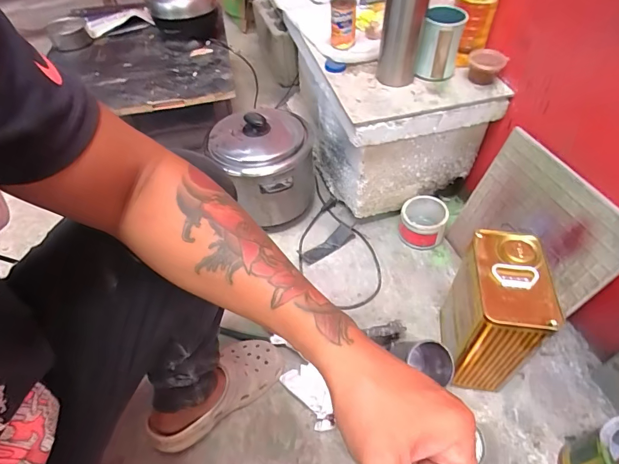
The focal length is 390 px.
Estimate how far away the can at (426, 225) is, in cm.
91.9
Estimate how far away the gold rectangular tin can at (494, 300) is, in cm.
66.0
